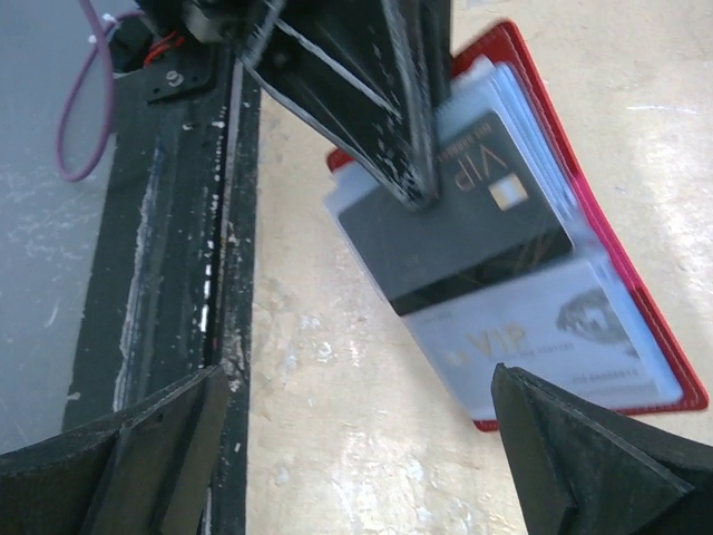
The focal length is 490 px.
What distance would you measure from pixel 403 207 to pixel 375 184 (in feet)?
0.052

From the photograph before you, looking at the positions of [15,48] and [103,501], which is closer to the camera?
[103,501]

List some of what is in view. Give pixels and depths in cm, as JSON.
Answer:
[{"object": "dark card", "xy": [466, 224], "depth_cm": 17.4}, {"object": "pale card", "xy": [536, 334], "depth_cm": 18.4}]

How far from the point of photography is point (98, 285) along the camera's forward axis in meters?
0.379

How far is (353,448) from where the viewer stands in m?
0.274

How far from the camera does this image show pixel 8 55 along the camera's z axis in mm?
559

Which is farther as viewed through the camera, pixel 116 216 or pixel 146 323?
pixel 116 216

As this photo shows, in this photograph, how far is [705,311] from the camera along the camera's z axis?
0.776 feet

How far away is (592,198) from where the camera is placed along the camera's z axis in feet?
0.521

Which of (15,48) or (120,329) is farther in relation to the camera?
(15,48)

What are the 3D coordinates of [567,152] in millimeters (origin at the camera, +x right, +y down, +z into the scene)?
(69, -37, 156)

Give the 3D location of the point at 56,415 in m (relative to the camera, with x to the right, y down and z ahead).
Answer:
(-0.216, 0.106, 0.347)

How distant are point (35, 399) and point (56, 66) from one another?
1.170 ft

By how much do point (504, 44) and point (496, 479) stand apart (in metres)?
0.202

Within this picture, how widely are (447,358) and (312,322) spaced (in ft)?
0.398

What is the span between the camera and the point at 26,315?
39.5cm

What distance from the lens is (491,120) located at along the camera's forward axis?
0.507ft

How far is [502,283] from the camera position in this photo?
179mm
